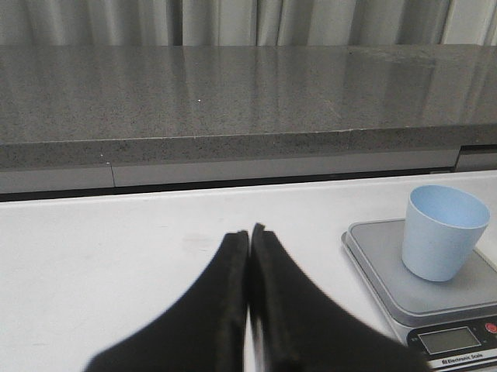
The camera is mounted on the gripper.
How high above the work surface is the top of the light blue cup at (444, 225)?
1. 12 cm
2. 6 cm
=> 1.
